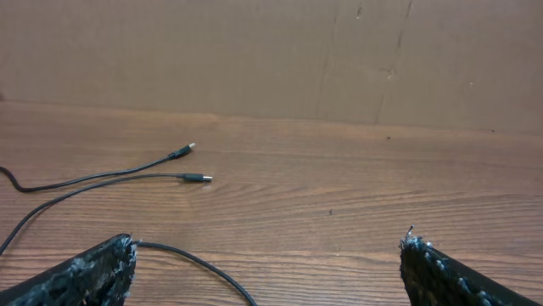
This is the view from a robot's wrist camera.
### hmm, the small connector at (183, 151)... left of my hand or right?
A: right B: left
B

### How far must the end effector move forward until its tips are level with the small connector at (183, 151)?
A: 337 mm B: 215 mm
A

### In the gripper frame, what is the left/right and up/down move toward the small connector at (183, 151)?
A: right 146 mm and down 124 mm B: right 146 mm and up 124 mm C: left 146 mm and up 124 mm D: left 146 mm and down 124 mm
D

